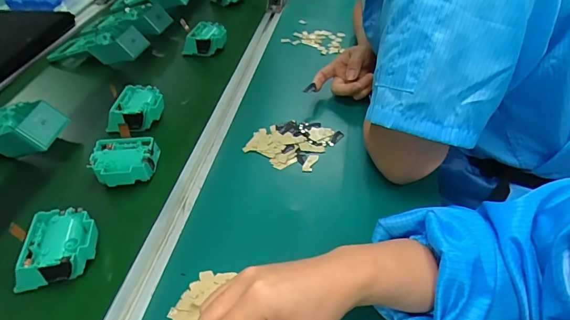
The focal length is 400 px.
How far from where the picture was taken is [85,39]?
2.622 ft

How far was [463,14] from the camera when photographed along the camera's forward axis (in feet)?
1.275

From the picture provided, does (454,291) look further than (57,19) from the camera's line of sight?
No

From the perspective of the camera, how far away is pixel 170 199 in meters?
0.505

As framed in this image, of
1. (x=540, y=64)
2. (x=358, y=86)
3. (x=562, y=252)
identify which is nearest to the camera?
(x=562, y=252)

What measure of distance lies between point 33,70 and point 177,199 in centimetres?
47.6

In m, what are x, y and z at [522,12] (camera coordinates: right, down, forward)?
(0.232, -0.144, 0.391)

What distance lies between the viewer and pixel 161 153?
1.864 ft

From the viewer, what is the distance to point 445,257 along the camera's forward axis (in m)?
0.322

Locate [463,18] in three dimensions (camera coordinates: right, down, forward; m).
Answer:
(0.174, -0.139, 0.390)

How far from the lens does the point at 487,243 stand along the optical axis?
1.183 feet

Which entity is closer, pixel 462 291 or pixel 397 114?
pixel 462 291

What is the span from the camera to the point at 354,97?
0.653 meters

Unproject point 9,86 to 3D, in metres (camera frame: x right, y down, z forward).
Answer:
(-0.497, -0.132, 0.721)

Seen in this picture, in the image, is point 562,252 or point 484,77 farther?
point 484,77

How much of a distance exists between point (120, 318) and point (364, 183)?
0.324 metres

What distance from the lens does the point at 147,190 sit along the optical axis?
1.745 ft

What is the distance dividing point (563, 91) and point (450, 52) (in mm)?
193

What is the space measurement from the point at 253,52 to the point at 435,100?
42.8 cm

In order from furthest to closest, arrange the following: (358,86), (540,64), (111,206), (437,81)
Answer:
(358,86) > (111,206) > (540,64) > (437,81)

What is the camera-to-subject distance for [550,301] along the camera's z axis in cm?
33.0

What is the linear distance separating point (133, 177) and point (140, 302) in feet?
0.541

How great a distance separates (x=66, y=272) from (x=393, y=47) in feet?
1.346
